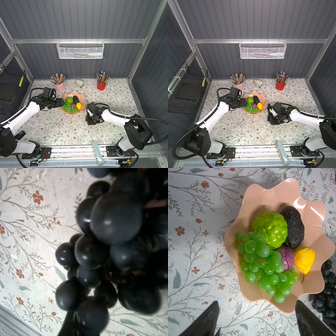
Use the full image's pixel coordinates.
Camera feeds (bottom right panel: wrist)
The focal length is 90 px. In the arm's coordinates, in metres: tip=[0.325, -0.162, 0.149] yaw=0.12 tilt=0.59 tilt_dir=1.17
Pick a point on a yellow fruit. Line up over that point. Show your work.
Yellow fruit: at (303, 259)
Going straight down, the gripper lands at: (242, 285)
Gap right in the image ≈ 0.138 m
Gap up in the image ≈ 0.039 m
Image right, in the arm's axes = (cos(yaw), sin(yaw)) = (cos(0.12), sin(0.12)) = (0.993, 0.120)
Image up, in the arm's axes = (-sin(yaw), cos(yaw)) = (-0.120, 0.993)
Move = gap right * image right + gap up * image up = 0.138 * (0.993, 0.120) + 0.039 * (-0.120, 0.993) = (0.132, 0.055) m
New position = tip + move = (0.325, -0.162) + (0.132, 0.055) = (0.457, -0.107) m
Distance to move = sqrt(0.132^2 + 0.055^2) = 0.143 m
Lined up already (within 0.02 m)? 0.143 >= 0.02, so no
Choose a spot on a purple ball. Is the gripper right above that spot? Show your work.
Purple ball: at (286, 259)
Going straight down, the gripper lands at: (242, 285)
Gap right in the image ≈ 0.093 m
Gap up in the image ≈ 0.039 m
Image right, in the arm's axes = (cos(yaw), sin(yaw)) = (cos(0.12), sin(0.12)) = (0.993, 0.120)
Image up, in the arm's axes = (-sin(yaw), cos(yaw)) = (-0.120, 0.993)
Move = gap right * image right + gap up * image up = 0.093 * (0.993, 0.120) + 0.039 * (-0.120, 0.993) = (0.088, 0.050) m
New position = tip + move = (0.325, -0.162) + (0.088, 0.050) = (0.413, -0.112) m
Distance to move = sqrt(0.088^2 + 0.050^2) = 0.101 m
Lined up (within 0.02 m)? 0.101 >= 0.02, so no
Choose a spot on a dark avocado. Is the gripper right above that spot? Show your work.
Dark avocado: at (293, 226)
Going straight down, the gripper lands at: (242, 285)
Gap right in the image ≈ 0.111 m
Gap up in the image ≈ 0.107 m
Image right, in the arm's axes = (cos(yaw), sin(yaw)) = (cos(0.12), sin(0.12)) = (0.993, 0.120)
Image up, in the arm's axes = (-sin(yaw), cos(yaw)) = (-0.120, 0.993)
Move = gap right * image right + gap up * image up = 0.111 * (0.993, 0.120) + 0.107 * (-0.120, 0.993) = (0.097, 0.120) m
New position = tip + move = (0.325, -0.162) + (0.097, 0.120) = (0.422, -0.042) m
Distance to move = sqrt(0.097^2 + 0.120^2) = 0.154 m
Lined up (within 0.02 m)? 0.154 >= 0.02, so no
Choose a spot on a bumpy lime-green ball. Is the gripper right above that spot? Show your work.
Bumpy lime-green ball: at (270, 228)
Going straight down, the gripper lands at: (242, 285)
Gap right in the image ≈ 0.047 m
Gap up in the image ≈ 0.091 m
Image right, in the arm's axes = (cos(yaw), sin(yaw)) = (cos(0.12), sin(0.12)) = (0.993, 0.120)
Image up, in the arm's axes = (-sin(yaw), cos(yaw)) = (-0.120, 0.993)
Move = gap right * image right + gap up * image up = 0.047 * (0.993, 0.120) + 0.091 * (-0.120, 0.993) = (0.036, 0.096) m
New position = tip + move = (0.325, -0.162) + (0.036, 0.096) = (0.361, -0.066) m
Distance to move = sqrt(0.036^2 + 0.096^2) = 0.103 m
Lined up (within 0.02 m)? 0.103 >= 0.02, so no
